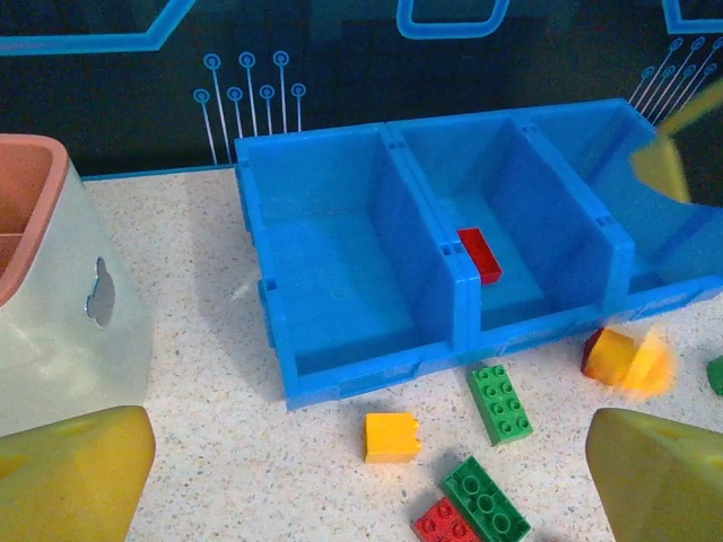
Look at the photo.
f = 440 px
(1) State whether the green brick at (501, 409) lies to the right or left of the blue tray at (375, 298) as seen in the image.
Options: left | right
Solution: right
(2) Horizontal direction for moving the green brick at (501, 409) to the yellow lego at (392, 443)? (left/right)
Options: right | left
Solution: left
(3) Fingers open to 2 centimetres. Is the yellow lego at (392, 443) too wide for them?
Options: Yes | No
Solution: Yes
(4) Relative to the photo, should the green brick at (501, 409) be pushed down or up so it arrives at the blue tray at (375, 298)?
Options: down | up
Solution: up
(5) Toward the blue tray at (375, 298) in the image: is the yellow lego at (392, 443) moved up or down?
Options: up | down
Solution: up
